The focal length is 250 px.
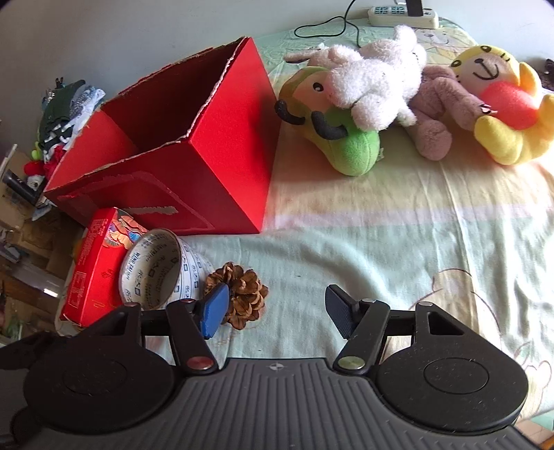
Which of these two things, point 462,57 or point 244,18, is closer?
point 462,57

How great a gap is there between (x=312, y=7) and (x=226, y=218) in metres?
0.628

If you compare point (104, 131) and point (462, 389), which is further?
point (104, 131)

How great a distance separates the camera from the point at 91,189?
0.219 meters

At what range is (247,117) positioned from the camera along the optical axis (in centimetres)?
23.9

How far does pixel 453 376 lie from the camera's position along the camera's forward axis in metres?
0.043

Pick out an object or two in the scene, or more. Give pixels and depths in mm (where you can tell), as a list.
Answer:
- brown pine cone (242, 294): 205 mm
- power strip (401, 13)
- small red carton (93, 270): 205 mm
- large open red cardboard box (194, 162): 175 mm

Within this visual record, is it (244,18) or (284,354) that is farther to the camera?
(244,18)

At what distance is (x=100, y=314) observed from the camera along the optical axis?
0.205 m

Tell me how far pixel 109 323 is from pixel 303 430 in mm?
70

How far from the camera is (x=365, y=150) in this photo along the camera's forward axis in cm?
22.5

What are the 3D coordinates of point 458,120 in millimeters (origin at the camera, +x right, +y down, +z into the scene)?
(189, -108, 205)

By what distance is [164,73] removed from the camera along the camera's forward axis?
29.2cm

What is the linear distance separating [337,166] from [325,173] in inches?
1.09

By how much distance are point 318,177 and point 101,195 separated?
238 millimetres

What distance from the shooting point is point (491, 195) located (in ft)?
0.642

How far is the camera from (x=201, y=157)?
17.0 cm

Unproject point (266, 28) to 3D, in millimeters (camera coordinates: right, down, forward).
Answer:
(-31, -542, 565)
